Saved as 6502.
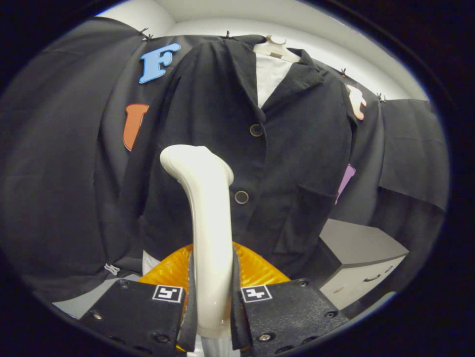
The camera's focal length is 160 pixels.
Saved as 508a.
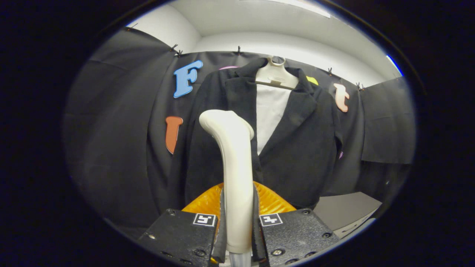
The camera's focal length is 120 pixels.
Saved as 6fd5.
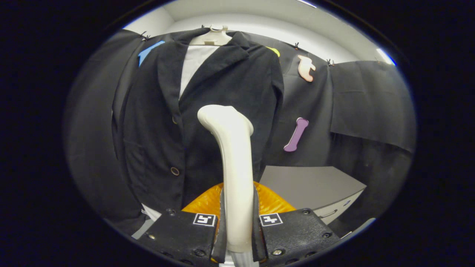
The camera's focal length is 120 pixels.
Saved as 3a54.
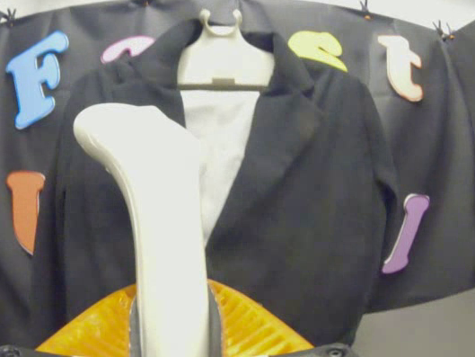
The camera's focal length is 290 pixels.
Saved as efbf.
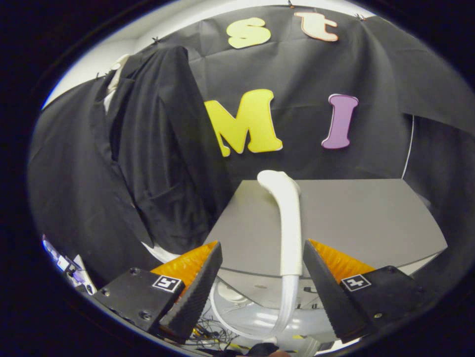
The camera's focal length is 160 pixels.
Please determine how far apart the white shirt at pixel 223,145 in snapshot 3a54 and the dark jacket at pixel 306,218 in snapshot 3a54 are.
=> Around 12.3 centimeters.
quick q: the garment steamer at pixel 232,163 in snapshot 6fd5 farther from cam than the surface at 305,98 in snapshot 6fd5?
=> No.
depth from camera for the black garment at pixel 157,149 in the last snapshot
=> Around 27.6 centimeters.
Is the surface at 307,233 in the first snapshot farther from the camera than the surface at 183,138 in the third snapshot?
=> Yes.
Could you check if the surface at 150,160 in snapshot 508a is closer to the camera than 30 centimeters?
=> No.
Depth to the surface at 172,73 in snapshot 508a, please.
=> Around 73.7 centimeters.
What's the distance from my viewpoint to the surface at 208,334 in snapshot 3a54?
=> Around 9.5 centimeters.
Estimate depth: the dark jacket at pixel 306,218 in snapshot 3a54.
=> Around 29.9 centimeters.
